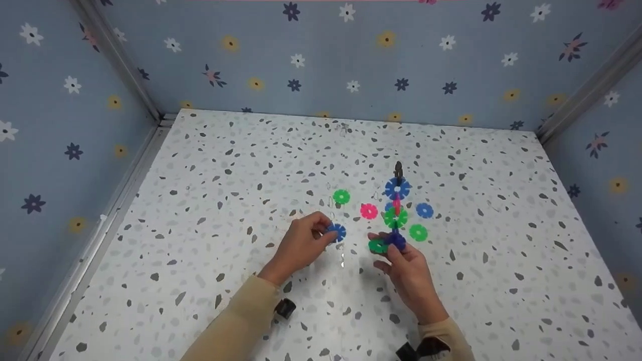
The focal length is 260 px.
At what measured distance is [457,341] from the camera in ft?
1.32

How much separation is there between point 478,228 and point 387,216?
31.0 cm

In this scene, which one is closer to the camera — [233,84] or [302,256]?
[302,256]

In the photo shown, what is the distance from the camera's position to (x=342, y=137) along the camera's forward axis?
0.77 meters

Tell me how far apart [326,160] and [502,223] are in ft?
1.52

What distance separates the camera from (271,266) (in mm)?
445

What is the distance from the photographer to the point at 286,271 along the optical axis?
17.18 inches

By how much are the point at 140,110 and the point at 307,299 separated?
71.8 cm

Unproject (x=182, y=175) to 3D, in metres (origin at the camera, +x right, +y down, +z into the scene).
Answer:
(-0.374, -0.023, 0.677)

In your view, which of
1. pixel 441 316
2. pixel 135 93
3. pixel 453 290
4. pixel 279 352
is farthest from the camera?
pixel 135 93

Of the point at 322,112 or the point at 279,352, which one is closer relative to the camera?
the point at 279,352

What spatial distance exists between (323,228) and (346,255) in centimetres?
11.5

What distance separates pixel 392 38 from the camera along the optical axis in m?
0.63

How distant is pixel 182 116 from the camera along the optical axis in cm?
79.2

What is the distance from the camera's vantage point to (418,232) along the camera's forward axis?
0.62 metres

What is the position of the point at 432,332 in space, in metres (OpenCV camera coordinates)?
(0.165, 0.235, 0.417)

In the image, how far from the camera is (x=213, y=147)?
733mm

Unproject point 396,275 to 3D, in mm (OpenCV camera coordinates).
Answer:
(122, 163, 468)

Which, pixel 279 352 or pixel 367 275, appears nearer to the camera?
pixel 279 352

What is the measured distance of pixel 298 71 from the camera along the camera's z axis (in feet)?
2.31

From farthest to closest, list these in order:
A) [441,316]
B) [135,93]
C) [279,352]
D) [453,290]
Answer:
1. [135,93]
2. [453,290]
3. [279,352]
4. [441,316]

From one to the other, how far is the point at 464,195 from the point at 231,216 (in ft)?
1.91

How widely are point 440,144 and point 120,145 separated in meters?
0.89
